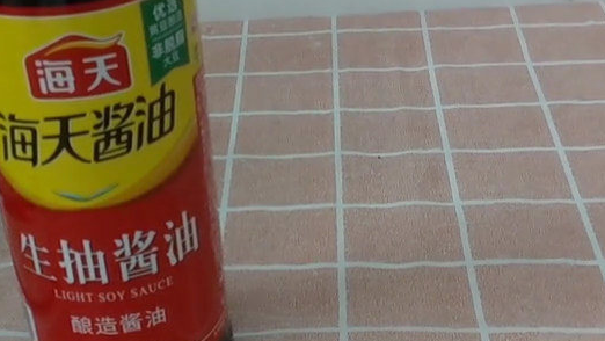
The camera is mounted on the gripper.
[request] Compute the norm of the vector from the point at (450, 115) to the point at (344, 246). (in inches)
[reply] 4.5 inches
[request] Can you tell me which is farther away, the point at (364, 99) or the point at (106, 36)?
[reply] the point at (364, 99)
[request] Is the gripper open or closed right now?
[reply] I can't tell, because no gripper is visible in the photo.
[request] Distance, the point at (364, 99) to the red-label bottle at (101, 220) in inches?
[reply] 10.6 inches
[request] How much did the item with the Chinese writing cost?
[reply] Can't tell from the photo.
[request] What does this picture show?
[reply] A bottle of light soy sauce with a red and yellow label stands at the left on a pinkish surface with a grid of pale lines.
